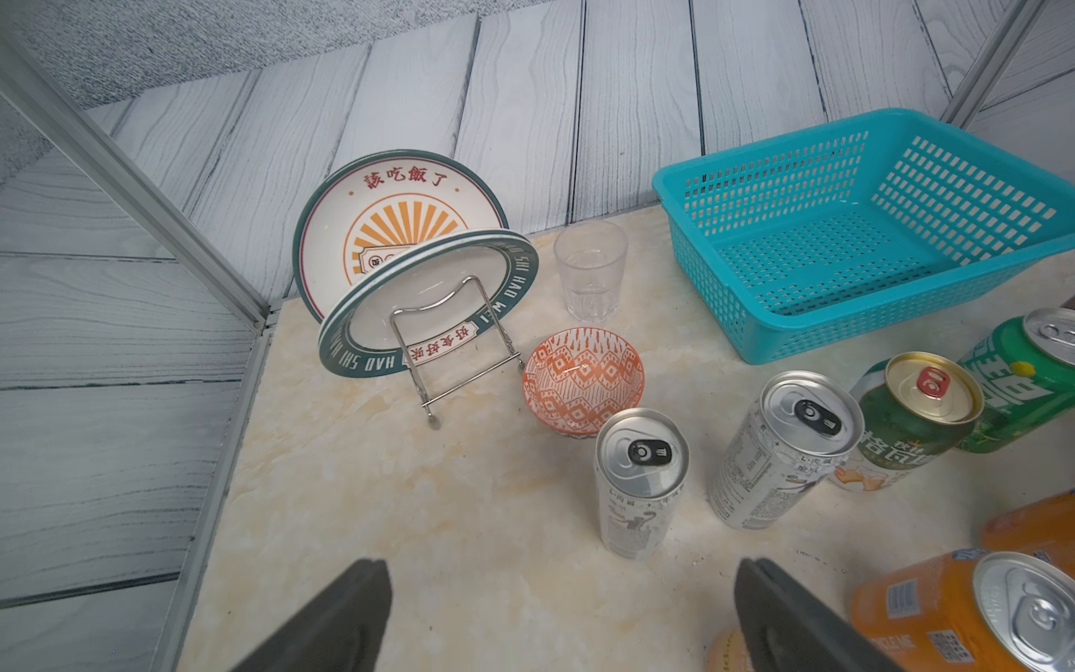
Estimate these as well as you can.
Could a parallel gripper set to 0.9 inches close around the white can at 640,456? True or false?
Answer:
false
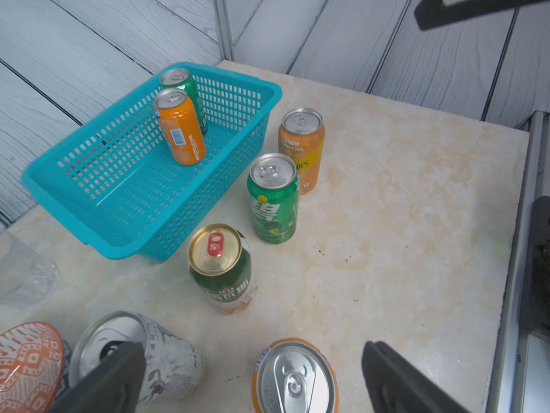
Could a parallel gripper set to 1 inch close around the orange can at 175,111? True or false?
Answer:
false
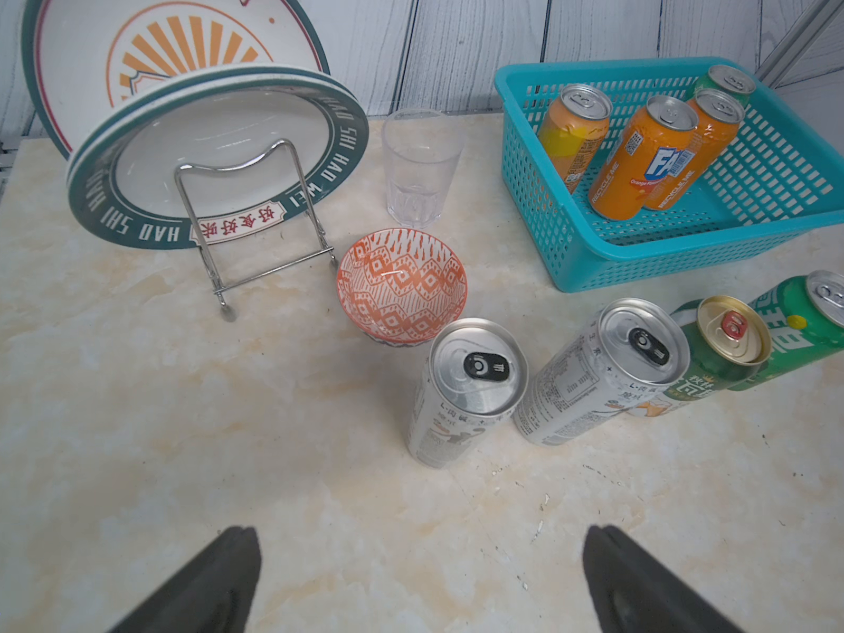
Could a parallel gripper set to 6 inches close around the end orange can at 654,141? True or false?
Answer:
true
